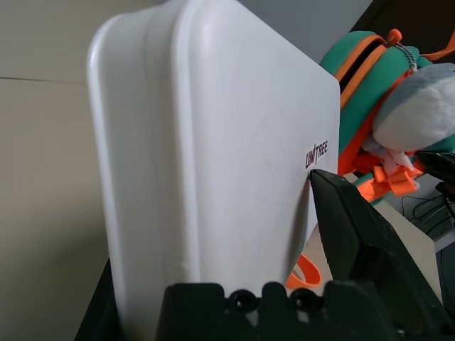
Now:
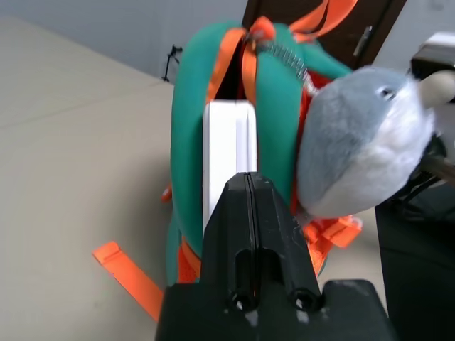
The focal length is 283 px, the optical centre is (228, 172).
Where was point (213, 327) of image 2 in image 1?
on the gripper
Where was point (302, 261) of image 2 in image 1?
on the gripper
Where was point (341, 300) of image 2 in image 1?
on the gripper
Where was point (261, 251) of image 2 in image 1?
on the gripper
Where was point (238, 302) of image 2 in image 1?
on the gripper
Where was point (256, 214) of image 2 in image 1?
on the gripper
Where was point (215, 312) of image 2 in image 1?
on the gripper
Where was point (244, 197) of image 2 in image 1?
on the gripper
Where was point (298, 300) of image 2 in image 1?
on the gripper
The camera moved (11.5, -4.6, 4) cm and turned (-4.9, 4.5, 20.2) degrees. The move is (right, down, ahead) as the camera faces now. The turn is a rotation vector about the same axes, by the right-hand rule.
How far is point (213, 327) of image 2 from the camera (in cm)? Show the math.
In image 1: it moves with the camera, so can't triangulate
Estimated depth ≈ 5.7 cm
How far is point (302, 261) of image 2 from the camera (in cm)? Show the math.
In image 1: it moves with the camera, so can't triangulate
Estimated depth ≈ 7.5 cm
